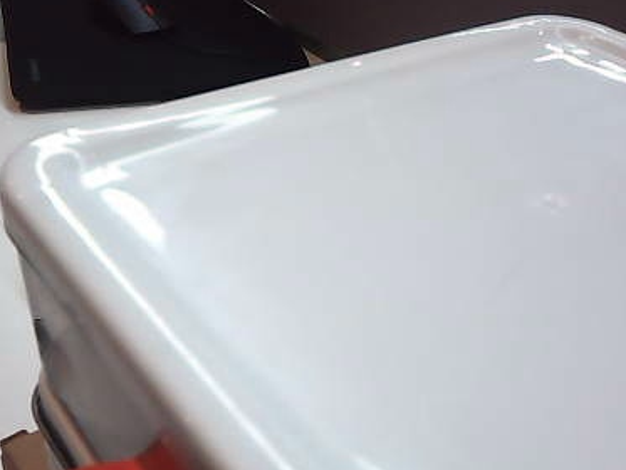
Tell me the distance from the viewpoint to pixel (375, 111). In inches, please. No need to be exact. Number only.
6
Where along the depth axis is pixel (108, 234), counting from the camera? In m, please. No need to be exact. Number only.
0.11
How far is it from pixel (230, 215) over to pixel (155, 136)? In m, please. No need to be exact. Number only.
0.03
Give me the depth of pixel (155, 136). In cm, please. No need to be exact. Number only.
14
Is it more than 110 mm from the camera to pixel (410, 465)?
No.
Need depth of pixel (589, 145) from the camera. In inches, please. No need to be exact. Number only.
6
